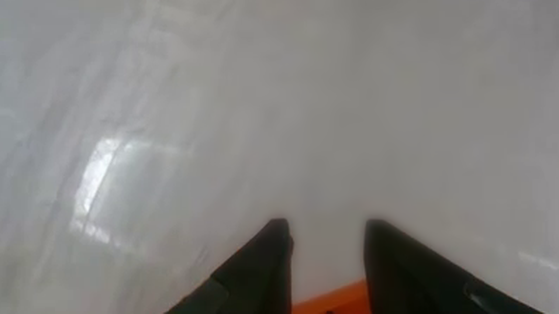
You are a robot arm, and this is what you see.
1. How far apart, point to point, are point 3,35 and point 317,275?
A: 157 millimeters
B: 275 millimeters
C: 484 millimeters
A
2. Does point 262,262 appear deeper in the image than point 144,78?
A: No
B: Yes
A
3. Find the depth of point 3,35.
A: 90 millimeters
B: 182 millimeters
B
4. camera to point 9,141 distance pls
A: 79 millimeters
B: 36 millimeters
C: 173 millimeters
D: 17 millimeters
C
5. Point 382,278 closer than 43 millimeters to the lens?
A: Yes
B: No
B
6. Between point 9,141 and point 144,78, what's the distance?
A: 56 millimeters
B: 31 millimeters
A
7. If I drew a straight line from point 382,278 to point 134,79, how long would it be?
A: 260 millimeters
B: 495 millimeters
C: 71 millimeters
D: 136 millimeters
D
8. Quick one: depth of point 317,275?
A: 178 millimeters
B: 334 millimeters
A
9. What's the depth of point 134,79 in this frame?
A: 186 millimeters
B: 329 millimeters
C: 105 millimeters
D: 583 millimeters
A
